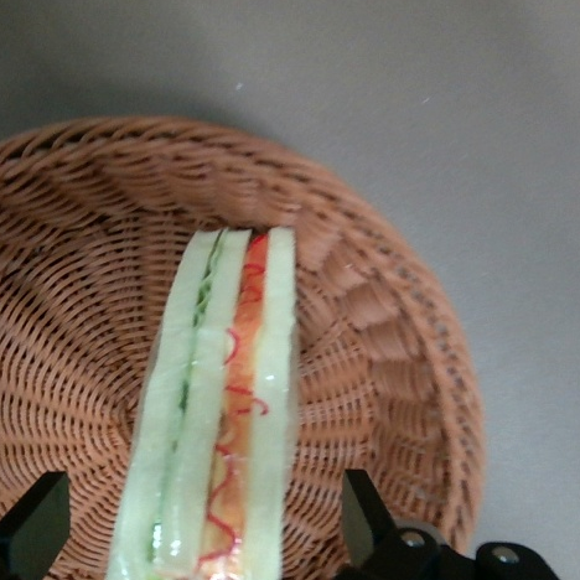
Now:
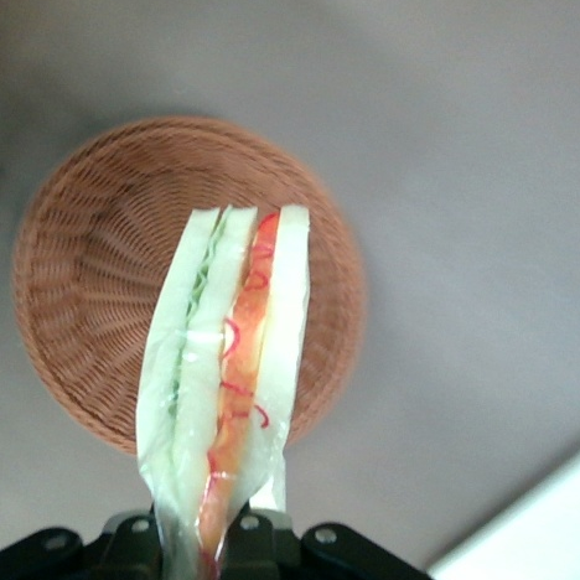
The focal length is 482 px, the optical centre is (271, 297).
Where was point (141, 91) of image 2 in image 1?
[173, 68]
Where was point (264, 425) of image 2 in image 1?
moved
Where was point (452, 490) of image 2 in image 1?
out of view
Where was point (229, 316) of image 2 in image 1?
moved
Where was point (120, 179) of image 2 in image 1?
[94, 206]
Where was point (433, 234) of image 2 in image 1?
[570, 429]
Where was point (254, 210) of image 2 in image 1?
moved
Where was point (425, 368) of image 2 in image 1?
out of view
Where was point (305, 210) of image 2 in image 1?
moved
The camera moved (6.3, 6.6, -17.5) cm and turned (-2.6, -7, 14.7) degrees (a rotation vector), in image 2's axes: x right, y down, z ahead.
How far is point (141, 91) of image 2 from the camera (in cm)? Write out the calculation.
Same point in image 1: (173, 68)
Lens distortion: small
Without the rotation = (173, 68) rotated by (2.6, 7, -14.7) degrees = (174, 72)
Shift in x = 174 - 141 = 33 px
Pixels from centre = 174 - 271 = -97 px
Depth = (focal length × move right - pixels from centre × move ahead) / shift = (482 × 6.3 - (-97) × (-17.5)) / 33 = (3036.6 - 1697.5) / 33 = 1339.1 / 33 = 40.6 cm
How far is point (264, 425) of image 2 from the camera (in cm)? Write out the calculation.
Same point in image 1: it moved, so can't triangulate
Depth by eye ≈ 12.9 cm
